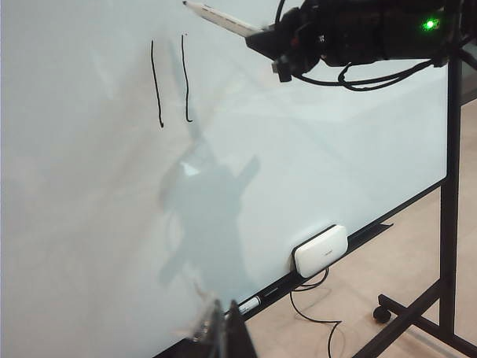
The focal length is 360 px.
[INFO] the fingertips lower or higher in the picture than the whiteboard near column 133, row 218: lower
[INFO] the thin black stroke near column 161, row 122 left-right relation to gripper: left
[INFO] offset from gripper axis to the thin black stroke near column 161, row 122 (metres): 0.126 to the left, then 0.099 down
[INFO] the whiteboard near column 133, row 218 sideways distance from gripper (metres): 0.165 to the left
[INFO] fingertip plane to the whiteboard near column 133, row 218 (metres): 0.332
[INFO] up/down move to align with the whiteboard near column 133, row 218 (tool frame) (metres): 0.217 down
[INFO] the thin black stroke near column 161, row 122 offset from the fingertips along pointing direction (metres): 0.391
